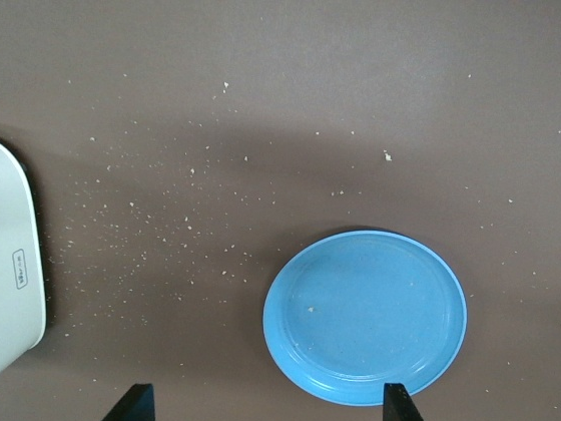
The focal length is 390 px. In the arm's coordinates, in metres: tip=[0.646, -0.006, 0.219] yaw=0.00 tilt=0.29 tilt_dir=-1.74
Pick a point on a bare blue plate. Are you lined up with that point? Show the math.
Bare blue plate: at (365, 318)
Where the gripper would land: (295, 223)
Offset right in the image ≈ 0.071 m
Offset up in the image ≈ -0.101 m
Image right, in the arm's axes = (cos(yaw), sin(yaw)) = (cos(0.00), sin(0.00)) = (1.000, 0.000)
Image up, in the arm's axes = (-sin(yaw), cos(yaw)) = (0.000, 1.000)
Move = offset right × image right + offset up × image up = 0.071 × (1.000, 0.000) + (-0.101) × (0.000, 1.000) = (0.071, -0.101) m
New position = tip + move = (0.646, -0.006) + (0.071, -0.101) = (0.717, -0.107) m
Length of the move = √(0.071² + (-0.101)²) = 0.123 m
Lined up (within 0.02 m)? 0.123 ≥ 0.02, so no
